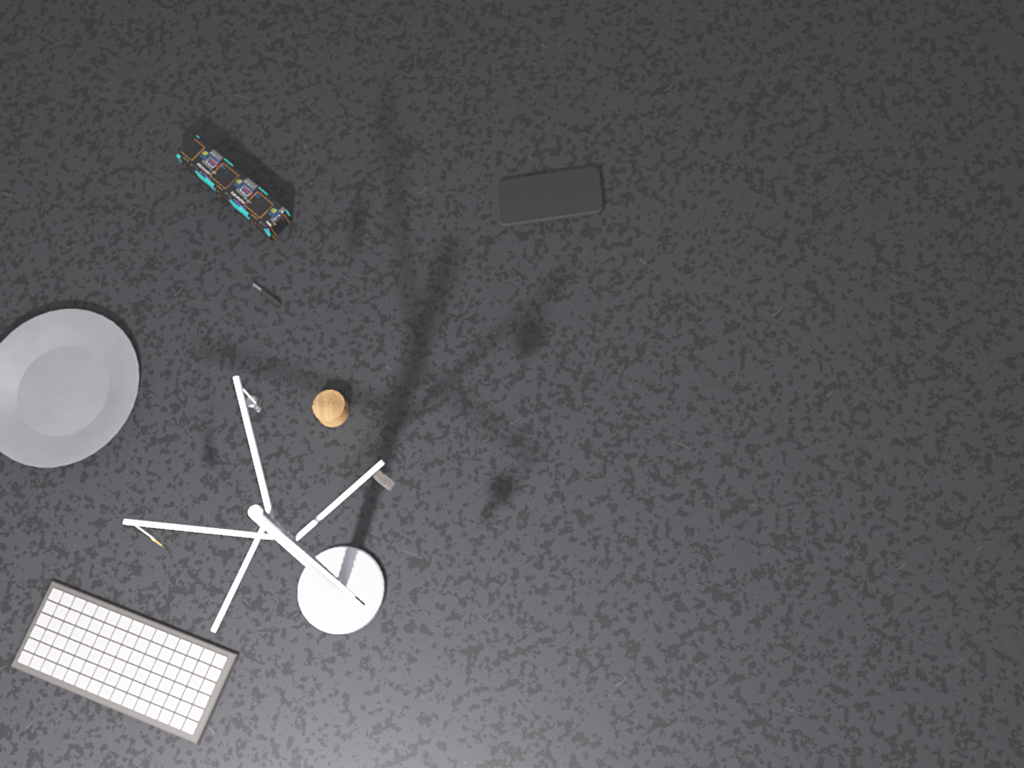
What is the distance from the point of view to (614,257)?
2.43m

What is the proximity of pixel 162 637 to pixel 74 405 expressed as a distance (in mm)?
392

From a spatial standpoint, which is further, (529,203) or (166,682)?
(529,203)

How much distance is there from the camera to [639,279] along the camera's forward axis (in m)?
2.41

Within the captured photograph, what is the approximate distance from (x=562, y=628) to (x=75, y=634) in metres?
0.68

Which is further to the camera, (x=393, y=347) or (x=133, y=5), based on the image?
(x=133, y=5)

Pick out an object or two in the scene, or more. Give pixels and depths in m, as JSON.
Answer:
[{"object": "plate", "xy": [64, 387], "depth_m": 2.490}, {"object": "box", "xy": [235, 188], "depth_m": 2.523}]

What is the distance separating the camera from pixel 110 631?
233.2cm

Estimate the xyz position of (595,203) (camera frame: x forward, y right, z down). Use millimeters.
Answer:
(2451, 122, -264)

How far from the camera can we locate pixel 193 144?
2562 millimetres

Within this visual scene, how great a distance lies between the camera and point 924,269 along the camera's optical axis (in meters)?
2.34

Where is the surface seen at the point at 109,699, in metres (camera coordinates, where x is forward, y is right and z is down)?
(2.301, -0.552, 0.432)

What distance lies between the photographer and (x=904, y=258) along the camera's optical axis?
7.723 feet

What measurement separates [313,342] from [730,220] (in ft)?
2.07

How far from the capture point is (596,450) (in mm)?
2328

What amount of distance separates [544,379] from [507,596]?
31.6 cm

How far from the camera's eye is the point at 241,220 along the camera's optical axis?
254.6 centimetres
